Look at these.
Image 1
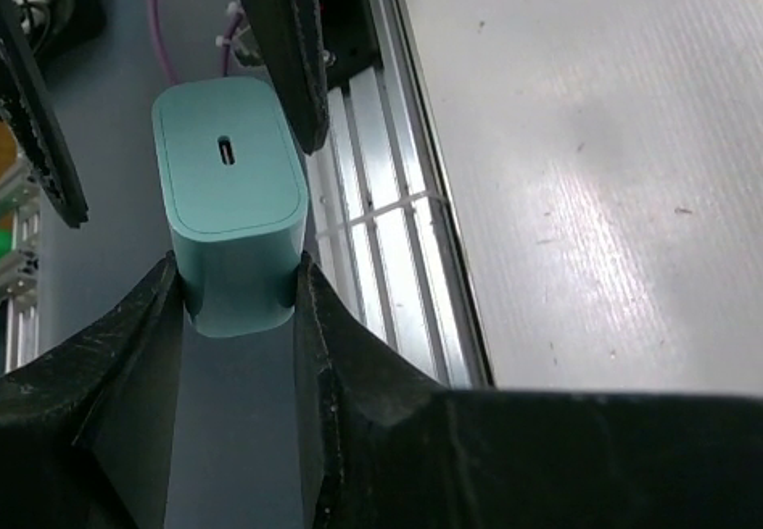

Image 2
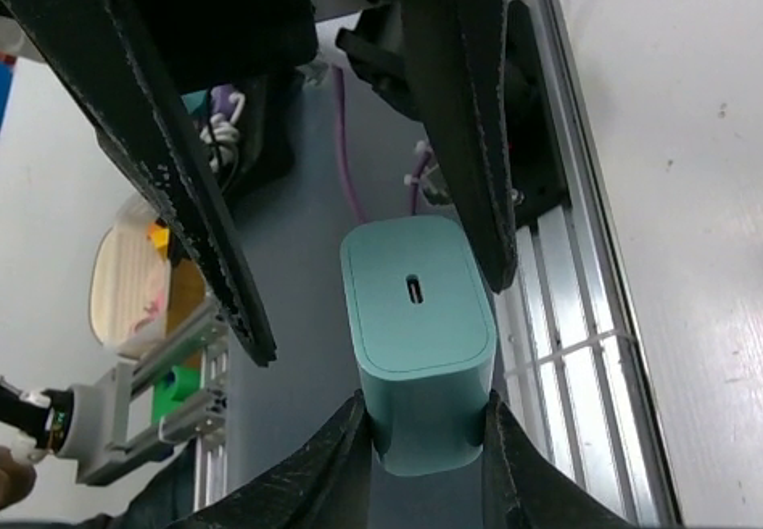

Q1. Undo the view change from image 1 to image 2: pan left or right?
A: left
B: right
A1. B: right

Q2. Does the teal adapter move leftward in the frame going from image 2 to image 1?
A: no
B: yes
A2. B: yes

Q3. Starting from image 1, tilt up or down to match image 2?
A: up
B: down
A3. A: up

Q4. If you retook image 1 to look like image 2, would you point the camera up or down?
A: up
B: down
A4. A: up

